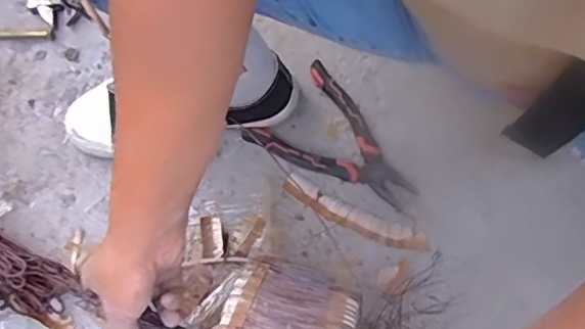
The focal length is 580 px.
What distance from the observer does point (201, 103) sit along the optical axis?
14.85 inches

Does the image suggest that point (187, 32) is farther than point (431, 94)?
No

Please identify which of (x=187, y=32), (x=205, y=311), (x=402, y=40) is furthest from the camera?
(x=205, y=311)

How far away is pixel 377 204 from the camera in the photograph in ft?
1.982

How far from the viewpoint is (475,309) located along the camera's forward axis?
55.7 cm

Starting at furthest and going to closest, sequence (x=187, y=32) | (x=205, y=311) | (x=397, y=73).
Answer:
(x=397, y=73) > (x=205, y=311) > (x=187, y=32)

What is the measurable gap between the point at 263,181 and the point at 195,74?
0.272 meters

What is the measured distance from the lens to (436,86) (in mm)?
628

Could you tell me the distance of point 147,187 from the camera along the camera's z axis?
1.288 ft

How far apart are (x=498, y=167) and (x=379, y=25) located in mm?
261

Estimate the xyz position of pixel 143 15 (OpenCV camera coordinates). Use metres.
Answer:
(-0.085, -0.085, 0.332)

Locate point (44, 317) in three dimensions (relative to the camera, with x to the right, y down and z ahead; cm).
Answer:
(-24.5, 15.1, 57.0)

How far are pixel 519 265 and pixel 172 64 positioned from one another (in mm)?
404

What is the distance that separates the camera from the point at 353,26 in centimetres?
42.6

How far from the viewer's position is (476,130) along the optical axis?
61.3 cm

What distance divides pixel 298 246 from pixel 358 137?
0.134 m

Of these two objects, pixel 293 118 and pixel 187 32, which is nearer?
pixel 187 32

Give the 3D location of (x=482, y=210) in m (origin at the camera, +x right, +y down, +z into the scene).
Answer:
(0.195, 0.048, 0.595)

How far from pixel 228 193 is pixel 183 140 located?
24.7 centimetres

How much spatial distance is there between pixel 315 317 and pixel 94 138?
336 millimetres

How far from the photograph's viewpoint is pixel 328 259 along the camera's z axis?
592mm

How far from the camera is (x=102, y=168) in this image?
65.6 cm

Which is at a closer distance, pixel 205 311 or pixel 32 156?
pixel 205 311
